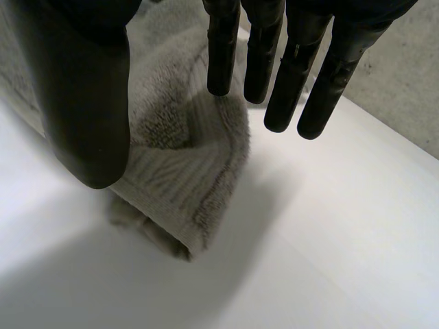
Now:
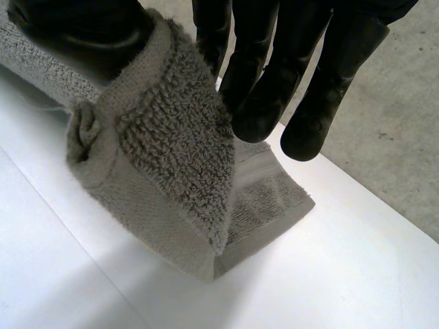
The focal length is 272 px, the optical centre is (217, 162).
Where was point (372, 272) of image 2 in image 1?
out of view
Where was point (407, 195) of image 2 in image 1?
out of view
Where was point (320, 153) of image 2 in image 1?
[396, 131]
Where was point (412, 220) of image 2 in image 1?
out of view
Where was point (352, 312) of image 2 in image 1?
out of view
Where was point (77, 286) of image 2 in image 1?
[295, 275]
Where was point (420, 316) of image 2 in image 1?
out of view
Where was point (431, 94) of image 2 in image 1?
out of view
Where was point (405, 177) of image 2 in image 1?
out of view
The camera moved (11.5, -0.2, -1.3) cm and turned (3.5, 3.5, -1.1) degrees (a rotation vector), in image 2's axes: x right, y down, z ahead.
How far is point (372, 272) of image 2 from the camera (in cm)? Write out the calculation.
In image 1: out of view, so can't triangulate
Depth ≈ 32.5 cm
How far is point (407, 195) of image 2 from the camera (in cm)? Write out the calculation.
In image 1: out of view, so can't triangulate
Depth ≈ 54.6 cm
